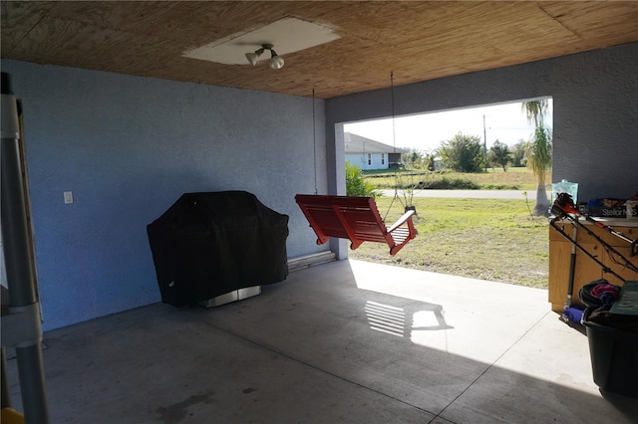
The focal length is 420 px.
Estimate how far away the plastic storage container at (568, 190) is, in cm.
452.0
